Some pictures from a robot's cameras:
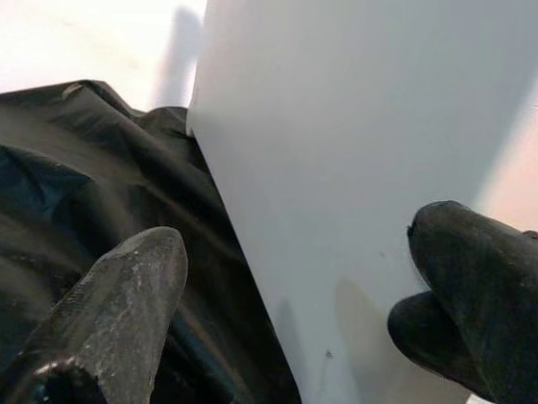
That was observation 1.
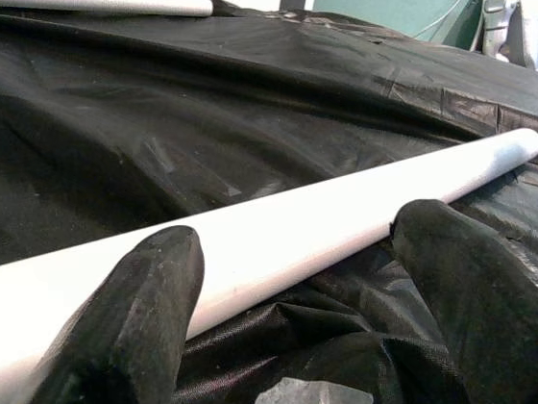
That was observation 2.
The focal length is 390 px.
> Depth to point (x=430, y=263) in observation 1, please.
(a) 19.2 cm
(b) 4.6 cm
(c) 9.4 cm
c
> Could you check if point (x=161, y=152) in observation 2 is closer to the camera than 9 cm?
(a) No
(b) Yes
a
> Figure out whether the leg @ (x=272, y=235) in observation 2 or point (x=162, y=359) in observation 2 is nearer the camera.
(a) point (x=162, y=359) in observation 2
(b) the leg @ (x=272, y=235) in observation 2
a
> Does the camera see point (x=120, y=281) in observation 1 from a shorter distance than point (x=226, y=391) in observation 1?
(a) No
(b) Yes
b
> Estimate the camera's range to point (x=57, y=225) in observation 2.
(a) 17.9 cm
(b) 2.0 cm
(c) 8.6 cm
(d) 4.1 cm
a
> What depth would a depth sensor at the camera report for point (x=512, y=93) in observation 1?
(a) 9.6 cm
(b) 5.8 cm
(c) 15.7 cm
a
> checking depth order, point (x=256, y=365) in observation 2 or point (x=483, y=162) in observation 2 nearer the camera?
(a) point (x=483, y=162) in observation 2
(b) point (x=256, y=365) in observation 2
b
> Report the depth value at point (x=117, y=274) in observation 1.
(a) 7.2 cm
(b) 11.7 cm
a
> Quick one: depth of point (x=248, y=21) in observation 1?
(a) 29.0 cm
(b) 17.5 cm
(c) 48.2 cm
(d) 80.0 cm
a
